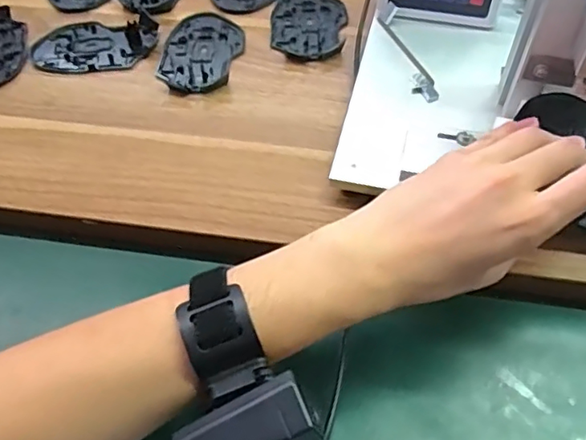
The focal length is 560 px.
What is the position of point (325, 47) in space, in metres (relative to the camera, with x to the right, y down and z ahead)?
(0.031, -0.162, 0.522)

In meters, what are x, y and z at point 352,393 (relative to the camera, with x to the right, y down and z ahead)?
(0.038, 0.110, 0.359)

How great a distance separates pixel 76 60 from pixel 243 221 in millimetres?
245

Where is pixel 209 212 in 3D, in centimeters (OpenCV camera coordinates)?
(-6.2, -0.6, 42.3)

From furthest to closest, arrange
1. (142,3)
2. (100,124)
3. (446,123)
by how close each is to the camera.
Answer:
(142,3), (100,124), (446,123)

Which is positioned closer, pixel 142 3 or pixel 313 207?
pixel 313 207

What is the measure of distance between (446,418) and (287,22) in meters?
0.39

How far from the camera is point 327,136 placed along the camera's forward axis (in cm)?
45.8

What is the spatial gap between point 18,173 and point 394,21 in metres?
0.35

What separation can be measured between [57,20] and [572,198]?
0.52m

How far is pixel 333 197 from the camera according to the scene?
42.3 centimetres

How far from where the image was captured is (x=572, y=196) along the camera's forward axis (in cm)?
27.6

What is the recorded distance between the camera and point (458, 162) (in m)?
0.31

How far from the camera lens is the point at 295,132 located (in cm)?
46.3

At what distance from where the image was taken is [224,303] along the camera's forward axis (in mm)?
286

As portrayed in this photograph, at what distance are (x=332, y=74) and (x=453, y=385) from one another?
28.8 centimetres

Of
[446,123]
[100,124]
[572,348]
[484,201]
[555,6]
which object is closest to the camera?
[484,201]

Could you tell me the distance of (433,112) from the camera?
437mm

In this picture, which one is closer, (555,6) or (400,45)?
(555,6)

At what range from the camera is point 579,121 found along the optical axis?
368 mm

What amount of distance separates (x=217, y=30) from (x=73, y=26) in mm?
145

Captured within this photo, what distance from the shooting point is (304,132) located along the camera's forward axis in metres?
0.46
